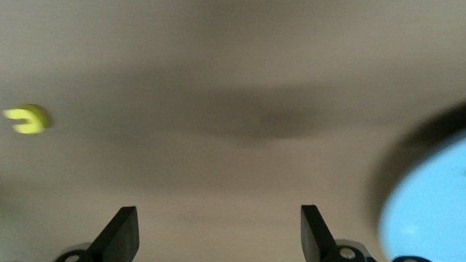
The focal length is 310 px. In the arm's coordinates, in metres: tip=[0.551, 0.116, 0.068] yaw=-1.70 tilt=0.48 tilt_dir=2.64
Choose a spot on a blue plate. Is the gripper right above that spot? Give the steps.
Blue plate: pixel (443, 214)
Going straight down, the gripper lands at: (242, 130)
Gap right in the image ≈ 0.150 m
Gap up in the image ≈ -0.055 m
Image right, in the arm's axes = (cos(yaw), sin(yaw)) = (cos(-1.70), sin(-1.70)) = (-0.129, -0.992)
Image up, in the arm's axes = (-sin(yaw), cos(yaw)) = (0.992, -0.129)
Move = gap right × image right + gap up × image up = 0.150 × (-0.129, -0.992) + (-0.055) × (0.992, -0.129) = (-0.074, -0.142) m
Goal = tip + move = (0.551, 0.116) + (-0.074, -0.142) = (0.477, -0.026) m
Length of the move = √((-0.074)² + (-0.142)²) = 0.160 m
Lined up (within 0.02 m)? 0.160 ≥ 0.02, so no
